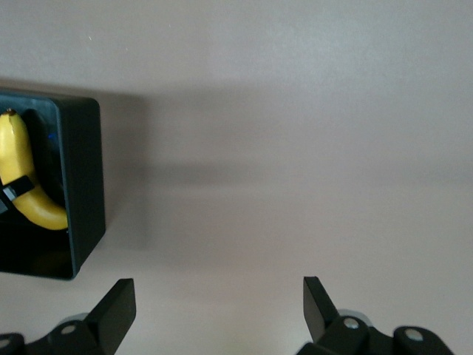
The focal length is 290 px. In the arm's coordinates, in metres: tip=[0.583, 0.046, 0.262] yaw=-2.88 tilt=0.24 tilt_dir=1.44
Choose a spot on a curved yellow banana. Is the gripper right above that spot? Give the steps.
Curved yellow banana: at (35, 205)
Spot straight below the gripper: (245, 159)
Error right in the picture ≈ -0.309 m
Error up in the picture ≈ -0.061 m
Picture right, in the arm's axes = (cos(yaw), sin(yaw)) = (cos(-2.88), sin(-2.88)) = (-0.966, -0.259)
Picture up, in the arm's axes = (-sin(yaw), cos(yaw)) = (0.259, -0.966)
Move = error right × picture right + error up × picture up = -0.309 × (-0.966, -0.259) + (-0.061) × (0.259, -0.966) = (0.283, 0.139) m
Goal = tip + move = (0.583, 0.046) + (0.283, 0.139) = (0.866, 0.185) m
Distance to move = √(0.283² + 0.139²) = 0.315 m
Lined up (within 0.02 m)? 0.315 ≥ 0.02, so no
